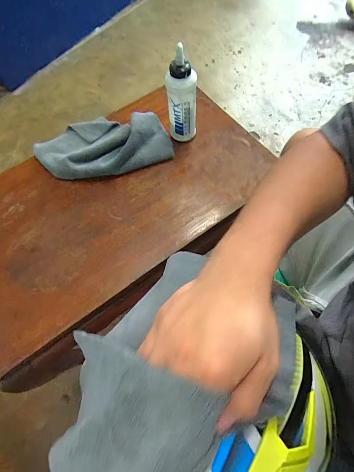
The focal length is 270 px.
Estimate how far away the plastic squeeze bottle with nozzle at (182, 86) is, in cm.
55.4
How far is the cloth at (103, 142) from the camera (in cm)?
62.2
